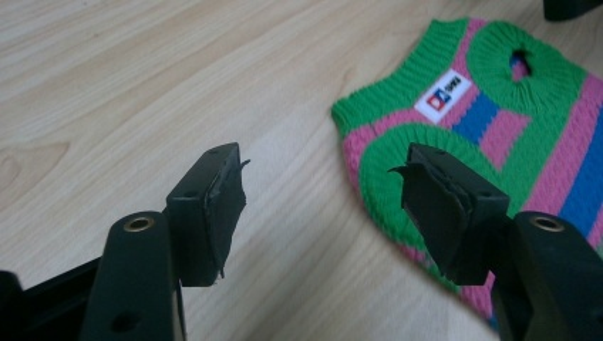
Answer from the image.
Query: Compared to the point at x=397, y=282, how much farther from the lens is the point at x=559, y=128?
Result: 37 millimetres
Query: Is the white label at x=444, y=97 more than 80 millimetres from where the picture was taken?
Result: Yep
Query: camera to the point at x=315, y=108 longer than camera to the point at x=542, y=41?
Result: Nope
Query: How far is the point at x=141, y=245 from where the picture was taken?
Result: 64 millimetres
Query: distance the point at x=397, y=282 and the point at x=542, y=41
Result: 179 millimetres
